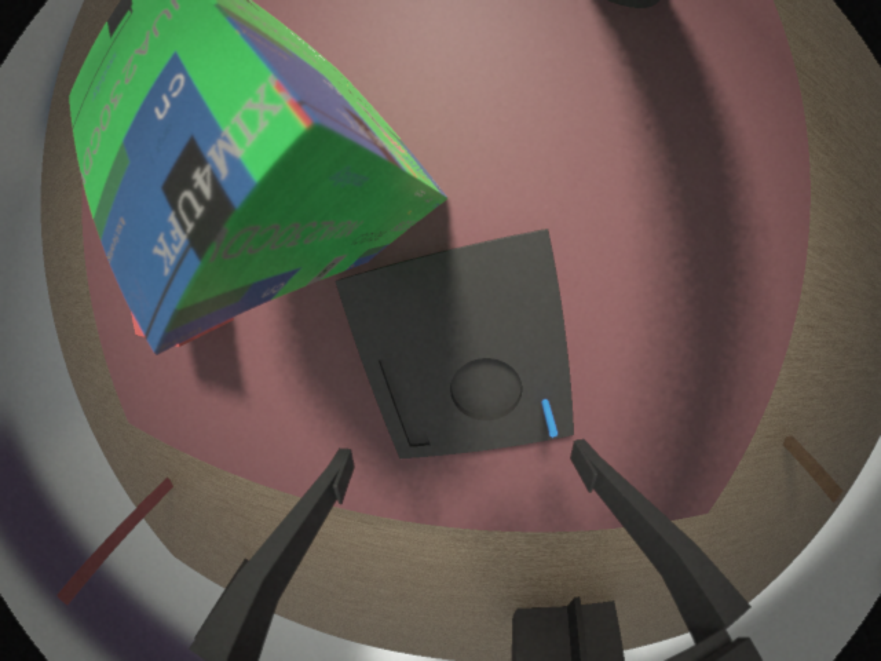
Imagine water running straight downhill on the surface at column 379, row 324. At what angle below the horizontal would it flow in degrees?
0°

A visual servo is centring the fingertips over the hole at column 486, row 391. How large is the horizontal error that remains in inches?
0.7 in

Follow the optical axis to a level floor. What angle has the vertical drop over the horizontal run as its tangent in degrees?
69°

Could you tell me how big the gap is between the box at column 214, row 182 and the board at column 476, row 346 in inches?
0.2 in

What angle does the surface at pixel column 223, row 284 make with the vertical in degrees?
0°

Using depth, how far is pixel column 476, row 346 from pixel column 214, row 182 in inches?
7.5 in

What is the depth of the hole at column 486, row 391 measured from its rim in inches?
0.3 in

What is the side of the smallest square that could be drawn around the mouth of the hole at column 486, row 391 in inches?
2.1 in

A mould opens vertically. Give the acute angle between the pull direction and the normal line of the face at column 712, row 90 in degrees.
0°

